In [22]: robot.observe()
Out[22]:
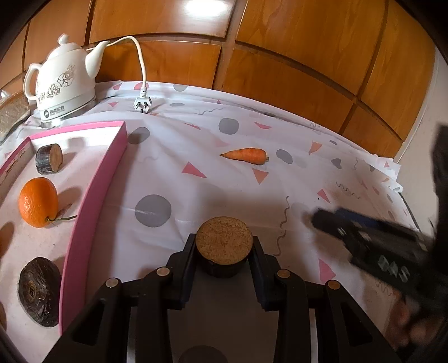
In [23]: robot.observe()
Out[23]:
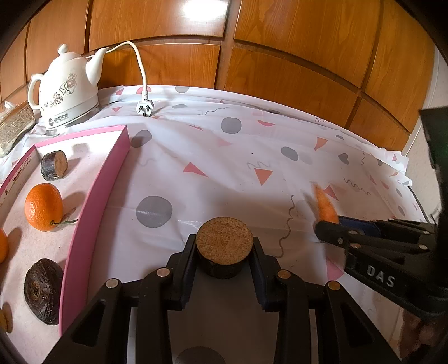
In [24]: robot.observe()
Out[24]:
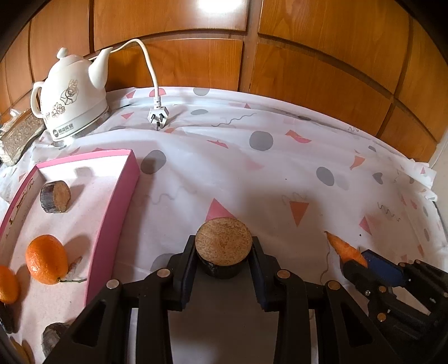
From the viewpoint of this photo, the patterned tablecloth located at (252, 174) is 185 millimetres away.
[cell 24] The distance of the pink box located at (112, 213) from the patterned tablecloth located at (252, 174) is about 142 millimetres.
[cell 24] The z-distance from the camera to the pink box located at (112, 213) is 107 millimetres.
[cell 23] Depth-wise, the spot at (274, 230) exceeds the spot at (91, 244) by 52 millimetres.
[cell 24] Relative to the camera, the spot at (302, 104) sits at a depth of 308 millimetres.
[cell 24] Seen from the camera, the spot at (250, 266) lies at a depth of 101 millimetres.
